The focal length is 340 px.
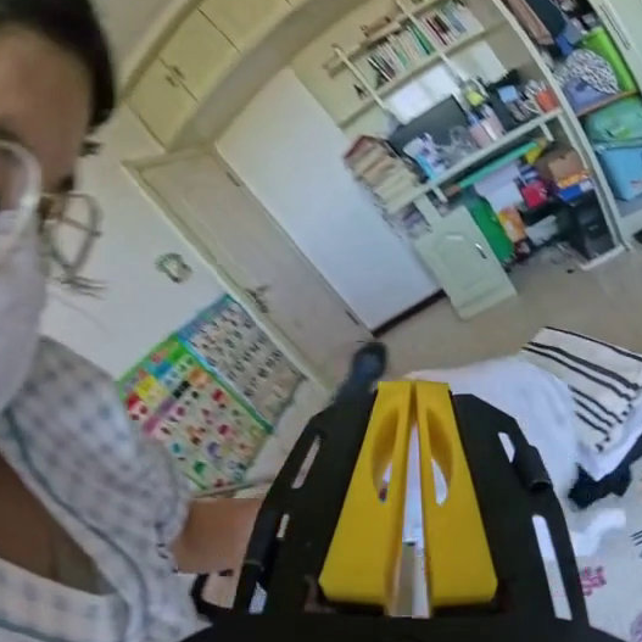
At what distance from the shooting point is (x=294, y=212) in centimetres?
241.8

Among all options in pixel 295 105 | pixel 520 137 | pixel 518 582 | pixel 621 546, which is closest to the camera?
pixel 518 582

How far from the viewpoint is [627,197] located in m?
1.300

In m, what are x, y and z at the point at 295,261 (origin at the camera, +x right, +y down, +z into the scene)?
(-0.187, -0.418, 2.455)

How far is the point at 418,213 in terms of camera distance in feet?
6.202

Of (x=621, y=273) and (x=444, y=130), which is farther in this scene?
(x=444, y=130)

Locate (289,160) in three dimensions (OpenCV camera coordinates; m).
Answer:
(-0.252, -1.073, 2.249)

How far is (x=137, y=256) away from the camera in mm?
1550

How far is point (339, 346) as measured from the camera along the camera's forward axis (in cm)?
241.2

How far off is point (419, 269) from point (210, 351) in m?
1.467

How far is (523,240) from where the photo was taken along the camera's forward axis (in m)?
1.818

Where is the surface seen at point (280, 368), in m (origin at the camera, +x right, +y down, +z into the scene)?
(-0.228, 0.256, 1.919)

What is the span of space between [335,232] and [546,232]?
4.521 feet

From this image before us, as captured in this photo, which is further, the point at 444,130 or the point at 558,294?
the point at 444,130

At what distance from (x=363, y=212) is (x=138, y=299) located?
1.465m

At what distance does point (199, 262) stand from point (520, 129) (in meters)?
1.733

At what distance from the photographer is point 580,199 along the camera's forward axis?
1327mm

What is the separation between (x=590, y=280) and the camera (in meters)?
1.308

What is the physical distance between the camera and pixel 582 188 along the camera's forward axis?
1.301m

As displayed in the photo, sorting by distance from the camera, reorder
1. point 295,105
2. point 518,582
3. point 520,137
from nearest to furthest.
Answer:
point 518,582 < point 520,137 < point 295,105

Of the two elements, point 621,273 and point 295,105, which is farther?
point 295,105

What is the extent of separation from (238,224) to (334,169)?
0.695 m

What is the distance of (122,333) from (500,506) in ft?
5.096
